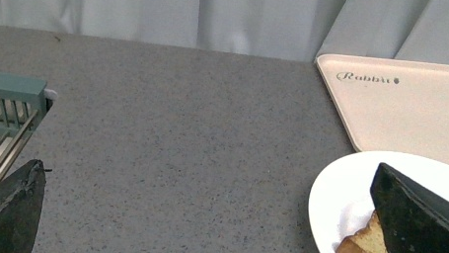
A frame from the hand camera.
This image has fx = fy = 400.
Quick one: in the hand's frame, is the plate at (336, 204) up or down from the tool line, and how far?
down: 20.7 cm
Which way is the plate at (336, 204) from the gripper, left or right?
right
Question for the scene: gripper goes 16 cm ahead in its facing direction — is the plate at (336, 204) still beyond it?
yes
